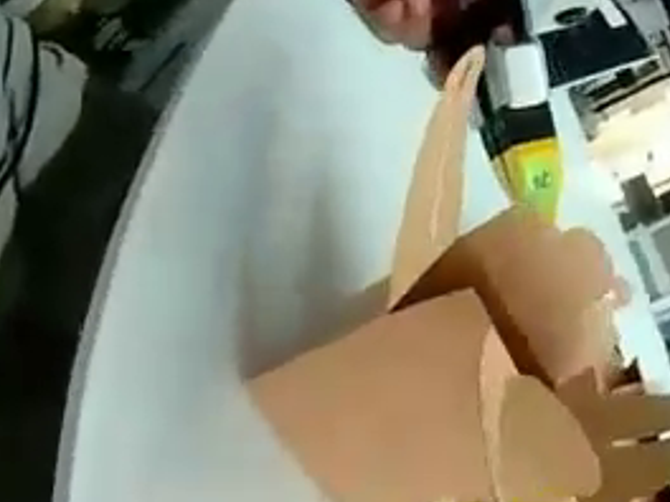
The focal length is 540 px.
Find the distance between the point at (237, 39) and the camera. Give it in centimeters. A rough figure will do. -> 33
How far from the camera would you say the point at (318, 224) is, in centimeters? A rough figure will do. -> 31
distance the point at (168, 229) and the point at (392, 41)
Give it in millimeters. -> 164
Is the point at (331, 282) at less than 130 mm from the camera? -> No.
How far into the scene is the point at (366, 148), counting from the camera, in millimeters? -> 396
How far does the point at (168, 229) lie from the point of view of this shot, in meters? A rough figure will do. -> 0.23
